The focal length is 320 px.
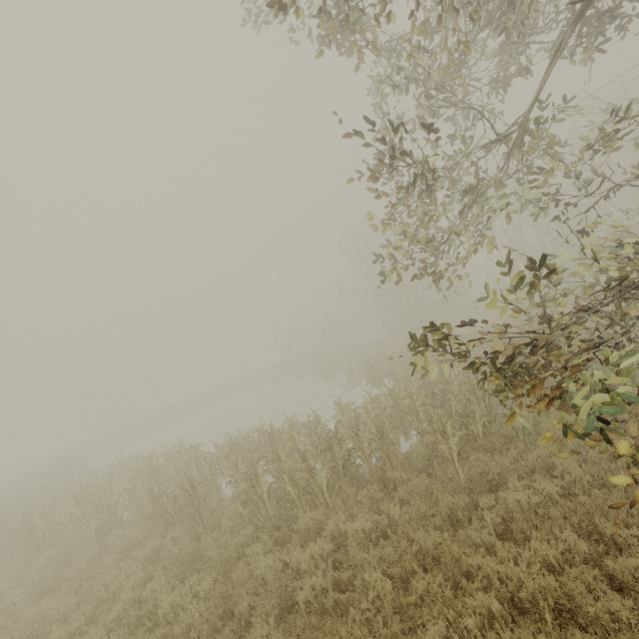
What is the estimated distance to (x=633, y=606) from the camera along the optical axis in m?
3.38

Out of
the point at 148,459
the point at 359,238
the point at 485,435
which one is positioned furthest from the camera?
the point at 359,238

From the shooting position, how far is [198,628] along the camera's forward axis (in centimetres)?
548

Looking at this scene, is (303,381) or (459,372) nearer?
(459,372)

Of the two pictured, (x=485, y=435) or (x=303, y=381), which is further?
(x=303, y=381)

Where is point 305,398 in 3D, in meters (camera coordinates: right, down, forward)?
(-1.12, 6.13, 24.69)

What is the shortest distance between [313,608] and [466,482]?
368 centimetres

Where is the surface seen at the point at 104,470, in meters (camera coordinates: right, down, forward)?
(-11.08, 7.79, 16.45)

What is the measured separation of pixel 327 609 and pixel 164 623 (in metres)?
3.22

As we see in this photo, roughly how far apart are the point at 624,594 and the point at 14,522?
18.5 meters

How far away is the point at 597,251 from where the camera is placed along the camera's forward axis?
176 inches

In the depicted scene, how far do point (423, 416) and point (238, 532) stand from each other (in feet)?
18.4

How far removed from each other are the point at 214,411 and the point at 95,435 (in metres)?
28.9

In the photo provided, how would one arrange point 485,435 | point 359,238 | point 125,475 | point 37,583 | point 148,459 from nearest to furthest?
point 485,435 → point 37,583 → point 125,475 → point 148,459 → point 359,238

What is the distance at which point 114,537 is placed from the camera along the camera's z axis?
33.5ft

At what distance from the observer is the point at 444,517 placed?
6.11m

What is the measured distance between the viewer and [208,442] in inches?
870

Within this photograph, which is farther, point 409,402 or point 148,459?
point 148,459

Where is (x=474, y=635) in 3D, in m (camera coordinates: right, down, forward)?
(2.01, 4.08, 4.13)

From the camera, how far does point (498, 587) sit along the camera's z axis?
14.0ft

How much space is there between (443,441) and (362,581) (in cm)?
303

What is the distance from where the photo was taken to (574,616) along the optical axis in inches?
149

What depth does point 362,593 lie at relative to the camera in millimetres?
5086
